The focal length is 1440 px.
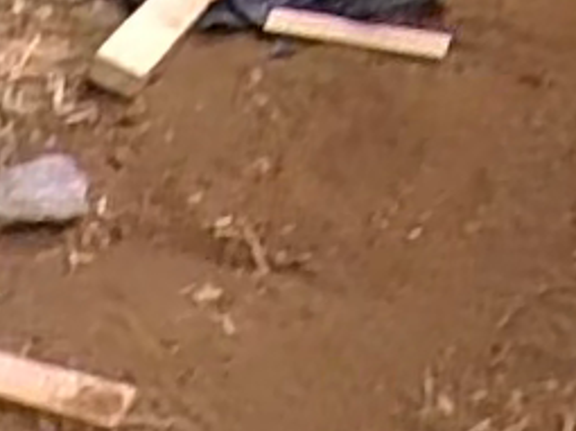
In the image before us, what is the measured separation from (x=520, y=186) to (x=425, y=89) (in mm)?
148

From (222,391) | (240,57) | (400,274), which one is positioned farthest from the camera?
(240,57)

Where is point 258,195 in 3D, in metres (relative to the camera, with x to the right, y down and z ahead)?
(-0.023, -0.016, 1.115)

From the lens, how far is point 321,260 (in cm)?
107.1

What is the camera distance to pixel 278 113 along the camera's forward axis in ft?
3.955

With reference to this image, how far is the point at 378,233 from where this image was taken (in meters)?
1.084

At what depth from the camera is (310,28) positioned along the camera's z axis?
4.273ft

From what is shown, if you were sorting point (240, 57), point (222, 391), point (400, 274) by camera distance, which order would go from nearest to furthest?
point (222, 391) < point (400, 274) < point (240, 57)

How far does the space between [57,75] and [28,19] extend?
5.23 inches

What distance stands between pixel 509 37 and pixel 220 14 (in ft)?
0.848

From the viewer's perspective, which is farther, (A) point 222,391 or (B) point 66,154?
(B) point 66,154

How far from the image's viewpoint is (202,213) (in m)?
1.098

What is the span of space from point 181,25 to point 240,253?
0.313 metres

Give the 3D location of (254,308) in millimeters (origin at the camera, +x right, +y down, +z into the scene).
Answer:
(-24, 67, 1038)

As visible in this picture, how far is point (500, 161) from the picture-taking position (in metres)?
1.146

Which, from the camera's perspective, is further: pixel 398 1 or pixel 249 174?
pixel 398 1

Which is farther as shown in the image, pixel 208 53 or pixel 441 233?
pixel 208 53

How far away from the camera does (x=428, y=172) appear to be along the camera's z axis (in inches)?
44.54

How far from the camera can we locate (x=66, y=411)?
3.043 ft

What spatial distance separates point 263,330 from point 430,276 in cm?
13.1

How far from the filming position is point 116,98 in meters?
1.214

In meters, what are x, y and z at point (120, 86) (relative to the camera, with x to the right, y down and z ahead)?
(-0.142, -0.110, 1.221)

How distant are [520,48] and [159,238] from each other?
1.261 ft
